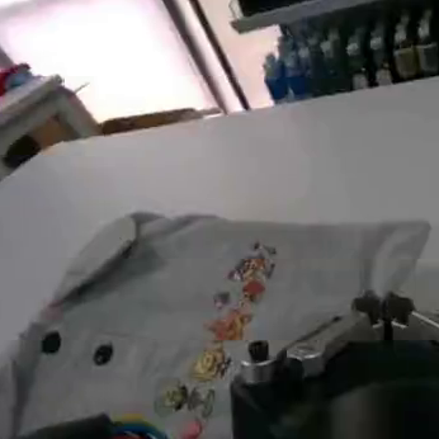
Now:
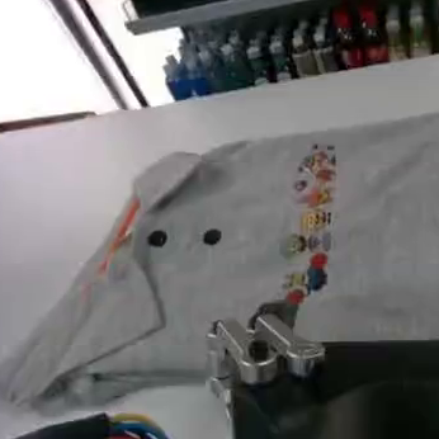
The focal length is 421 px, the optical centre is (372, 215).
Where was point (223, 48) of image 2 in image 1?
[322, 45]
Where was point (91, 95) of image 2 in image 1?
[193, 93]
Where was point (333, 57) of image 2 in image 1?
[437, 54]
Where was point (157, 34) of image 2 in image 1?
[261, 32]
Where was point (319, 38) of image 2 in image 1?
[423, 33]
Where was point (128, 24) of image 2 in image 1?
[233, 23]
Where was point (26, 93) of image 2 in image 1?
[138, 91]
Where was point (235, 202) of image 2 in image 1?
[378, 232]
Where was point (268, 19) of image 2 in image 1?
[368, 13]
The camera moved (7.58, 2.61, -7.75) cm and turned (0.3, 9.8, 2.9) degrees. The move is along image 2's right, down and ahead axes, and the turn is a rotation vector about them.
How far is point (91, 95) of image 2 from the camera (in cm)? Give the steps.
Same point in image 1: (193, 93)
Lens distortion: small
With the camera's turn undone = (193, 93) rotated by (-0.3, -9.8, -2.9) degrees = (94, 96)
Disparity in x = 94 − 91 = 3 px, too small to triangulate
Estimated depth ≈ 213.1 cm
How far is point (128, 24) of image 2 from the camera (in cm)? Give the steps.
Same point in image 1: (233, 23)
Lens distortion: small
With the camera's turn undone = (233, 23) rotated by (-0.3, -9.8, -2.9) degrees = (137, 20)
Disparity in x = 137 − 128 = 9 px, too small to triangulate
Estimated depth ≈ 123.2 cm
